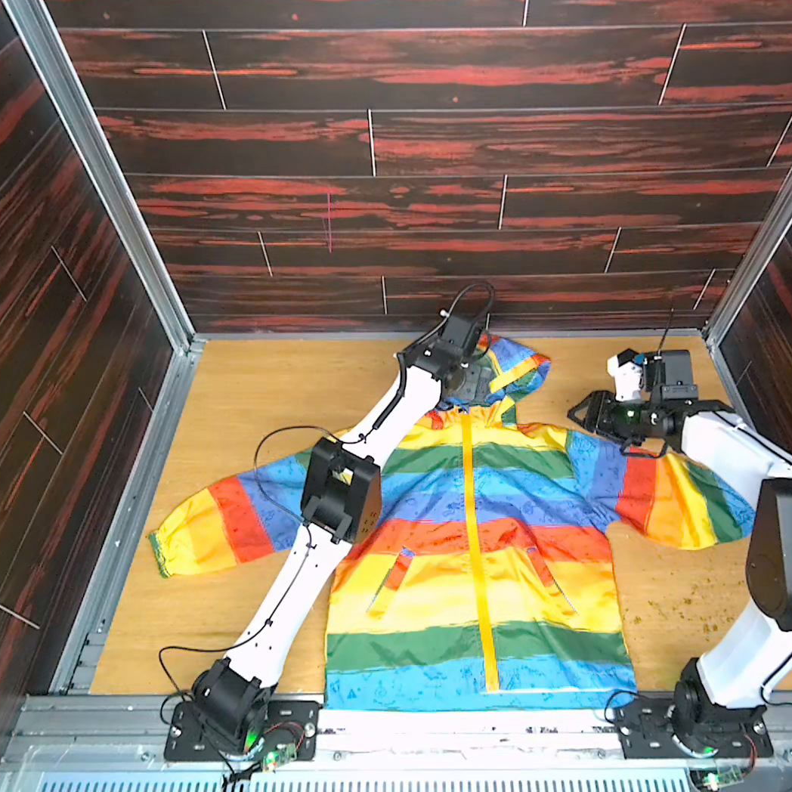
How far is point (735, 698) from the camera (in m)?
0.622
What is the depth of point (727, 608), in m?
0.861
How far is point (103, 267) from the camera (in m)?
0.977
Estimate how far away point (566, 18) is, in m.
0.765
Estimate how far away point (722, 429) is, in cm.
63.4
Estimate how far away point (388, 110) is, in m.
0.860
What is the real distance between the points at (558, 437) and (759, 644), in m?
0.522
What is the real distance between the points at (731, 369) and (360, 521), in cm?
94.3
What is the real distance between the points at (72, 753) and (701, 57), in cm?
131.0
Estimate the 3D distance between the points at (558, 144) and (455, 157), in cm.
16.8
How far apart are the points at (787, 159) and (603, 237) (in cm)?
31.9
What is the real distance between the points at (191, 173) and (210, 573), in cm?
67.3
